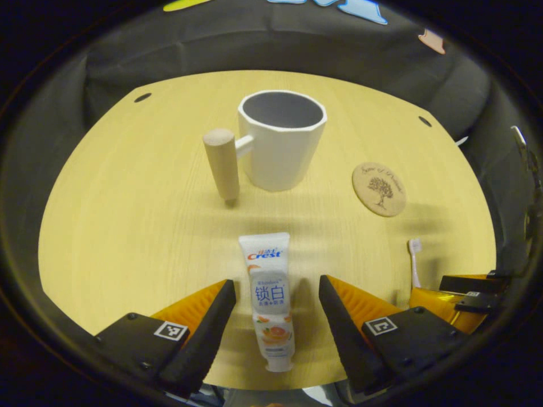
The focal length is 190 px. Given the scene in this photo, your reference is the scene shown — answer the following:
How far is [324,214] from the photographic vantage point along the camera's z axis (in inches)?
8.47

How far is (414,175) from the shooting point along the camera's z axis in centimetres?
26.2

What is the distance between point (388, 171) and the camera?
256 mm

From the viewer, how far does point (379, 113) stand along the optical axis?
369 mm

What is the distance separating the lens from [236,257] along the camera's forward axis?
7.21 inches

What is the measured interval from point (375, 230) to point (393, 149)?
0.701 ft

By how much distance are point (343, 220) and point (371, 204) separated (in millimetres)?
54

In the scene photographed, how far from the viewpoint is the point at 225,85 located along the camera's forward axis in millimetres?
396

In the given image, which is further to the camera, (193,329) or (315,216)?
(315,216)

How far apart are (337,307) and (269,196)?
0.161m

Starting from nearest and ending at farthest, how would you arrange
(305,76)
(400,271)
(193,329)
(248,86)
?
(193,329)
(400,271)
(248,86)
(305,76)

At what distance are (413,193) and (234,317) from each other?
332mm

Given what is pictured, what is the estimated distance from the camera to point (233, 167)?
146 millimetres

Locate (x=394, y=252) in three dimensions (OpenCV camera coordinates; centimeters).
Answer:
(16.2, 7.2, 19.3)

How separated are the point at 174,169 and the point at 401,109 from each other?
0.688m

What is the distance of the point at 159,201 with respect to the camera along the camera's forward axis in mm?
208

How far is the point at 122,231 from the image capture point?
0.599 ft

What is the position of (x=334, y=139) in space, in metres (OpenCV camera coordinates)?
(0.110, -0.128, 0.287)

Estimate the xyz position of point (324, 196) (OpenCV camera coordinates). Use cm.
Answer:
(6.8, -1.1, 22.7)

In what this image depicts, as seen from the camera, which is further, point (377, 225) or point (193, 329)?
point (377, 225)

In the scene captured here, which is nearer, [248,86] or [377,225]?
[377,225]

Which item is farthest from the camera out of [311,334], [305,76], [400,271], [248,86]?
[305,76]

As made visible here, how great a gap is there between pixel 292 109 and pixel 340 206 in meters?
0.149
